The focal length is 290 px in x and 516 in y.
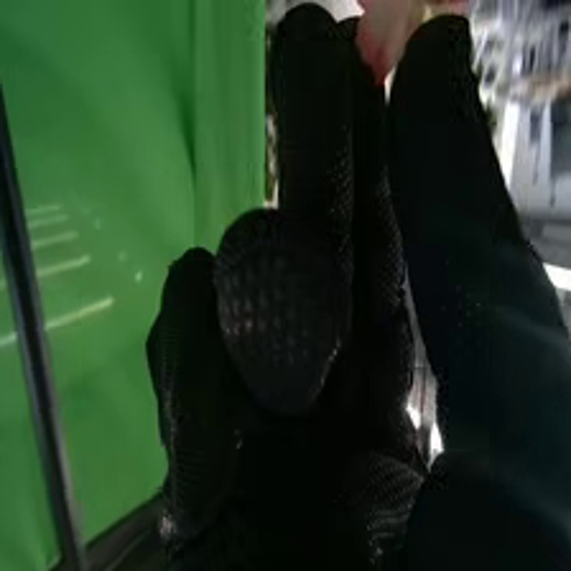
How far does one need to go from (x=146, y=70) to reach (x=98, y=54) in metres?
0.146

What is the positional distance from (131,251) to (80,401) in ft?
1.034

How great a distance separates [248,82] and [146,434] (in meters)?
0.941

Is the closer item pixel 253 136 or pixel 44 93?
pixel 44 93

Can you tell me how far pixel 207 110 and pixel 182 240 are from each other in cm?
31.6

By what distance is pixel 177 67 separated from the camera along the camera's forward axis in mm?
1057

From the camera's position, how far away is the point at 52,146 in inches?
31.64

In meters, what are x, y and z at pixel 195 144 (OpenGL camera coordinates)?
(-0.372, 0.313, -1.147)

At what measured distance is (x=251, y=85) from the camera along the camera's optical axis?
131.7 cm

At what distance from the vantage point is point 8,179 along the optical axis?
0.745ft

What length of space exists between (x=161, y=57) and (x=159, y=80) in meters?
0.046

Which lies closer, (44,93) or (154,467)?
(44,93)

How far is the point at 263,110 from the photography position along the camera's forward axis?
138.6 cm

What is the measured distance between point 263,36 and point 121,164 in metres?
0.734

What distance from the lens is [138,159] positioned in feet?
3.228

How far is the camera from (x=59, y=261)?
2.776 ft

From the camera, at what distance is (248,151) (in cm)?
134.9

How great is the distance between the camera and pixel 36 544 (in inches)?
35.08

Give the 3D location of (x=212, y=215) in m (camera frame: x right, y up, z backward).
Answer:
(-0.327, 0.166, -1.250)

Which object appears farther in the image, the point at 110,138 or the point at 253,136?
the point at 253,136

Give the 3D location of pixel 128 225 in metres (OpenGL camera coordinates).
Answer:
(-0.547, 0.112, -0.983)
